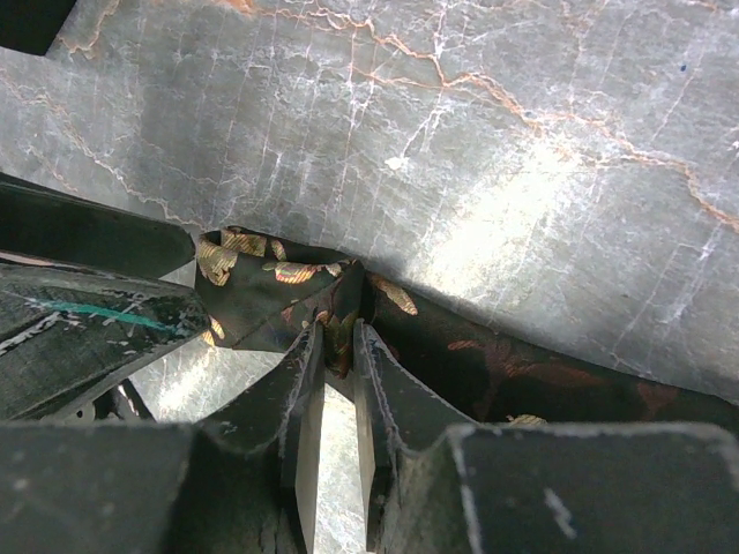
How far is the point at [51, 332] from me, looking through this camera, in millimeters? I'd say 116 millimeters.
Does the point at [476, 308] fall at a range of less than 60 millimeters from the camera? no
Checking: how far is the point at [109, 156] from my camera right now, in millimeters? It's roughly 224 millimeters from the lens.
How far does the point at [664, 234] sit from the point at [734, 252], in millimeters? My estimate is 13 millimeters.
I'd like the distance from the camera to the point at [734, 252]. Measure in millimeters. It's roughly 109 millimeters from the lens.
